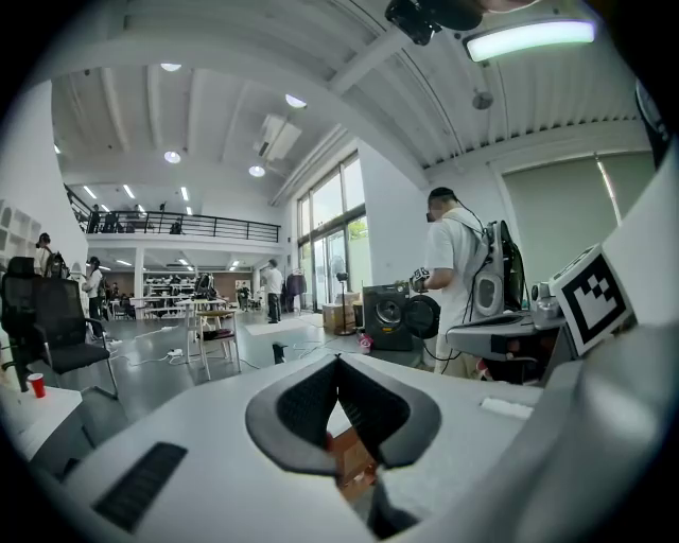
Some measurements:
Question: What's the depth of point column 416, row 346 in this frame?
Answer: That's 1.85 metres.

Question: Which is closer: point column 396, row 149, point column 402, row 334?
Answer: Point column 396, row 149.

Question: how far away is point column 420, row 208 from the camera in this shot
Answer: Approximately 2.24 metres.

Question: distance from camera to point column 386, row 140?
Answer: The depth is 1.33 metres.

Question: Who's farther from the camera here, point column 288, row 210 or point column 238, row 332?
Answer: Point column 288, row 210 lies farther out.

